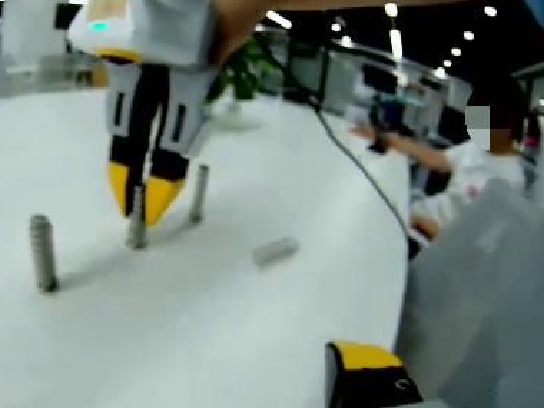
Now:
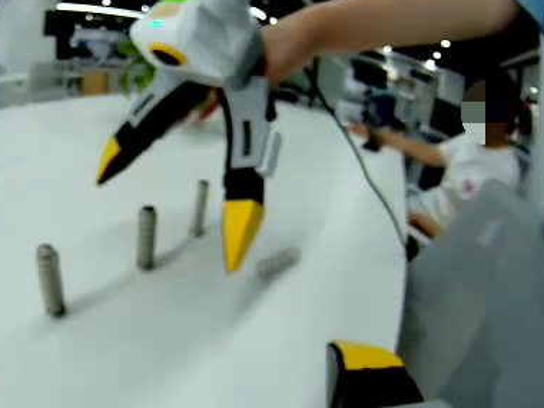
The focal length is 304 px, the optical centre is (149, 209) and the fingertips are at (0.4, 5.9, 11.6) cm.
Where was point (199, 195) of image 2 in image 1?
[199, 181]
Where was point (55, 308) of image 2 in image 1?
[46, 282]
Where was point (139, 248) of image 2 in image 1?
[133, 228]
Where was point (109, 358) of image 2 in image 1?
[99, 335]
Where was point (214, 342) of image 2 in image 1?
[206, 326]
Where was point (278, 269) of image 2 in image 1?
[275, 258]
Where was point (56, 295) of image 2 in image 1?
[48, 268]
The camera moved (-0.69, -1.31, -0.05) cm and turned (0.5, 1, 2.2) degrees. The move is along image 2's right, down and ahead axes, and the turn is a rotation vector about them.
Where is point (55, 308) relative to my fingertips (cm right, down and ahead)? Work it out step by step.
In image 1: (46, 282)
Lens distortion: too large to triangulate
Estimated depth ≈ 19.9 cm
Right of the camera ≈ -6.7 cm
Down from the camera ≈ 7.0 cm
Offset = (right, down, depth) − fingertips = (-6.7, 7.0, 19.9) − (0.4, 5.9, 11.6) = (-7.1, 1.1, 8.3) cm
Between the fingers? no
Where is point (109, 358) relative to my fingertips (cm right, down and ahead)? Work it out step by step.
In image 1: (99, 335)
Lens distortion: too large to triangulate
Estimated depth ≈ 17.7 cm
Right of the camera ≈ -2.6 cm
Down from the camera ≈ 9.6 cm
Offset = (right, down, depth) − fingertips = (-2.6, 9.6, 17.7) − (0.4, 5.9, 11.6) = (-3.0, 3.7, 6.1) cm
Between the fingers? no
